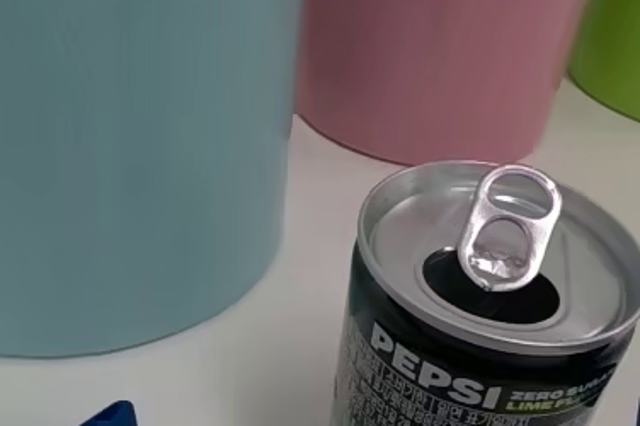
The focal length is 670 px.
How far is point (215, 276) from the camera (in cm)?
22.7
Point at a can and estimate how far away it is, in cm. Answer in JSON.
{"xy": [474, 338], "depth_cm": 10.1}
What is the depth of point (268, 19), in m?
0.190
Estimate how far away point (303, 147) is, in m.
0.344
